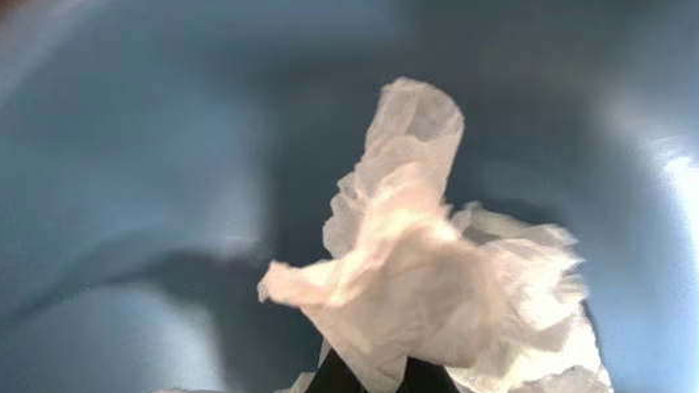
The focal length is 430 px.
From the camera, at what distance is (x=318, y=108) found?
0.104 metres

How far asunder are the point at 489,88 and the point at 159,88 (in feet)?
0.261

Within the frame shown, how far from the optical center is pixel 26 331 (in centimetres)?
11.6

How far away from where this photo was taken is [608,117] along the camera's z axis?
95 mm

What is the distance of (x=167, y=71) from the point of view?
4.10 inches

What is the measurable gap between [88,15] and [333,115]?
6.1 centimetres

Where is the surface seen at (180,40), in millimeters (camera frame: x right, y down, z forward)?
(-40, -37, 103)

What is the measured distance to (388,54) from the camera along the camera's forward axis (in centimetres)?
10.1

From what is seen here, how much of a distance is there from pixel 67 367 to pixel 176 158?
64 millimetres

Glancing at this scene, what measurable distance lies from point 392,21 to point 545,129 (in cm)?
4.5

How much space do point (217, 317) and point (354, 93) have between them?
0.220 ft

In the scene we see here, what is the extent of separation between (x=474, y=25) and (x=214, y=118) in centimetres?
6.6

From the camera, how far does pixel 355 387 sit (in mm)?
65

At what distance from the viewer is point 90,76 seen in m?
0.105

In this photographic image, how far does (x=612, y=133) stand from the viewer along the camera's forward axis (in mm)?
96

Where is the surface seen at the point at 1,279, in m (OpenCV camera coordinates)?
(-0.087, 0.021, 0.113)

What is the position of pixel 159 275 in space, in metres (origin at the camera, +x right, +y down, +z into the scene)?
(-0.048, 0.020, 0.112)

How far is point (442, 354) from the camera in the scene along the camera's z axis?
0.081m
